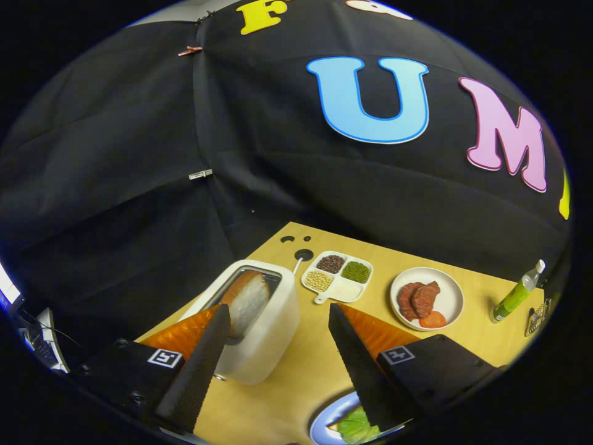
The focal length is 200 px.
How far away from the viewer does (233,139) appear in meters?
0.710

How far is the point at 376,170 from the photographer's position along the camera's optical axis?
520 mm

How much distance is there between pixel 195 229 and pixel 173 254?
155 millimetres

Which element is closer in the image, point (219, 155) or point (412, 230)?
point (412, 230)

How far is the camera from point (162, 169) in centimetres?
60.0

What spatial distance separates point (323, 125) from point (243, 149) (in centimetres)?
34.5

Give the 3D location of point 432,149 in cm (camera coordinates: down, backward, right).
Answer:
(-21.4, -40.0, 34.9)

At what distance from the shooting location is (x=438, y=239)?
0.502 meters

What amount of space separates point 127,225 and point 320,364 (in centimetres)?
74.7

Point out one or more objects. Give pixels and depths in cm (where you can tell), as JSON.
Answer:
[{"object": "leafy greens", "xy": [357, 426]}, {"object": "toaster", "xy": [269, 337], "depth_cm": 20.8}, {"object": "blue plate", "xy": [327, 421]}]

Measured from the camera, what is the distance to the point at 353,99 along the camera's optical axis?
432mm

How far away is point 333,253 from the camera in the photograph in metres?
0.537

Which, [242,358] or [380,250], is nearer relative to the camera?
[242,358]

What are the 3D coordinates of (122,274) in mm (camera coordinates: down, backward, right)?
(221, -531, -654)

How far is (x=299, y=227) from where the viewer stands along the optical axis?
0.705 metres

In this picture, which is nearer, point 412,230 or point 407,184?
point 407,184

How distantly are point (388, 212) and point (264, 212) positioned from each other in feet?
1.675

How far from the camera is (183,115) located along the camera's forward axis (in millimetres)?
585
